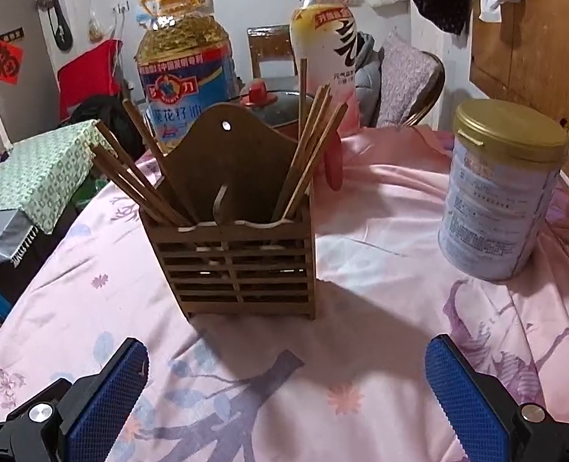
Prompt: Checking: how far is the surface at (400,94) from my camera right now? Report lengths in millimeters. Format: JSON
Response: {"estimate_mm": 926}

Prompt: Between the surface at (540,9) and the surface at (170,376), what's the distance? Report lengths in millimeters. Format: JSON
Response: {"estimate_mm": 943}

Prompt: How much distance separates the camera from the surface at (266,338)? Report lengths in millimeters. Format: JSON
Response: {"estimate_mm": 322}

Prompt: Camera distance of the surface at (199,312)? Report lengths in millimeters. Format: JSON
Response: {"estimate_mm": 344}

Prompt: is the camera less than 100 millimetres away from the surface at (170,376)
Format: JSON
Response: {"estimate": false}

